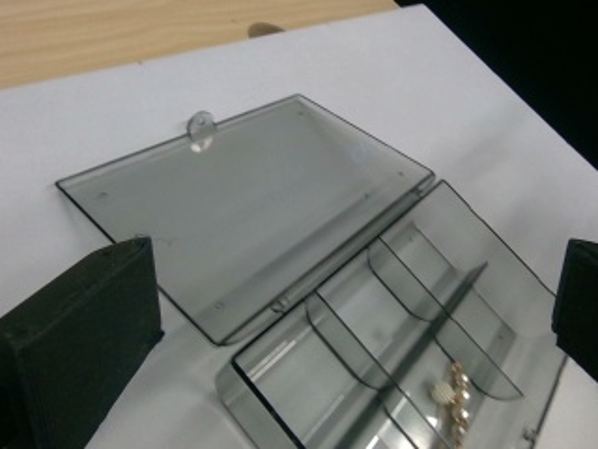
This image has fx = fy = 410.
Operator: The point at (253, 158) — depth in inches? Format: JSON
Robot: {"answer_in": 10.5}
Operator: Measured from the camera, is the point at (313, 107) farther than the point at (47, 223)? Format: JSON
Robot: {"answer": true}
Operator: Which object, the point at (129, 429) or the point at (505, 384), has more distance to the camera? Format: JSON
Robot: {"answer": "point at (505, 384)"}
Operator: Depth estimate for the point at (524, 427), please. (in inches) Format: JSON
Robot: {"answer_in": 7.6}
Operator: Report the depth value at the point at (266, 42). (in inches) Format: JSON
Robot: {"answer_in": 13.3}
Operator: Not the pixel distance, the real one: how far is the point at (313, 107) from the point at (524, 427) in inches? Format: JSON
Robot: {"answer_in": 9.9}
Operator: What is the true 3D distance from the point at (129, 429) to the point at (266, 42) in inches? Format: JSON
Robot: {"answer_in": 11.6}
